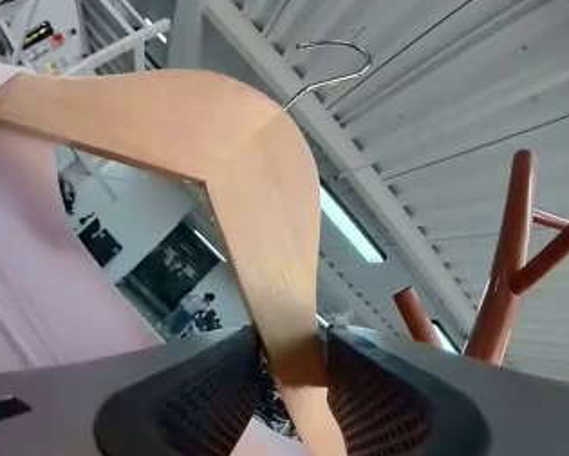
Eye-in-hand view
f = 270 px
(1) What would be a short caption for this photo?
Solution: Gripper holding a wooden clothes hanger
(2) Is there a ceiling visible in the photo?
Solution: Yes, a pale ridged ceiling is visible.
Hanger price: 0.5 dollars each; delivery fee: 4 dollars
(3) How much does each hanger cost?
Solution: 0.5 dollars
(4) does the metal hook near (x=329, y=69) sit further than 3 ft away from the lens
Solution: Yep
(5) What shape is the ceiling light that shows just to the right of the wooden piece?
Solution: Long and narrow, like a bar
